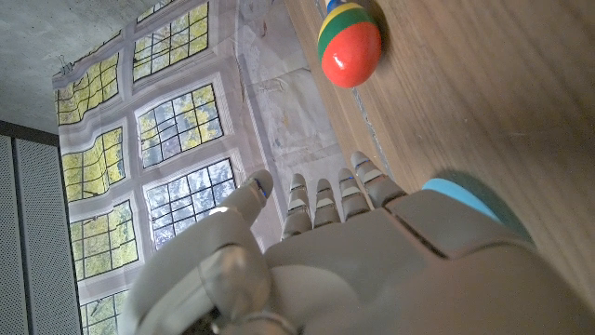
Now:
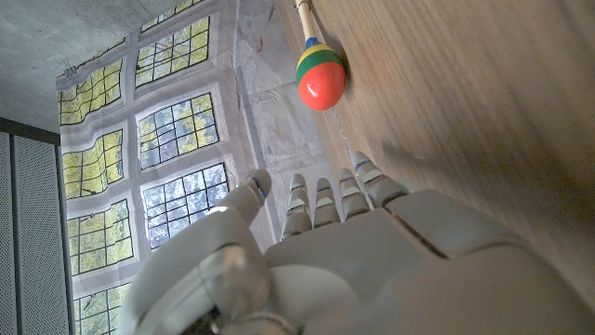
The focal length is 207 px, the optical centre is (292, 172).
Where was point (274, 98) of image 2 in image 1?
[281, 86]
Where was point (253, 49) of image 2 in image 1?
[256, 35]
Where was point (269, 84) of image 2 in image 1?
[274, 71]
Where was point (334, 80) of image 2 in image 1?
[368, 46]
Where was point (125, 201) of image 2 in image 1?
[127, 202]
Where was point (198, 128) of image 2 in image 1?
[201, 122]
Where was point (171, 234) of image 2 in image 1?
[177, 235]
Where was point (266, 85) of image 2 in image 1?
[271, 72]
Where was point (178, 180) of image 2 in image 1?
[183, 179]
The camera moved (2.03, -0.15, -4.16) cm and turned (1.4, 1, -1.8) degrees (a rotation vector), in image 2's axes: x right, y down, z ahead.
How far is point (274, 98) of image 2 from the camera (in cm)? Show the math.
In image 1: (281, 86)
Lens distortion: small, but non-square pixels can throw off triangulation
Depth ~ 65.0 cm
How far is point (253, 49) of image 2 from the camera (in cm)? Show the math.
In image 1: (256, 35)
Lens distortion: small, but non-square pixels can throw off triangulation
Depth ~ 68.6 cm
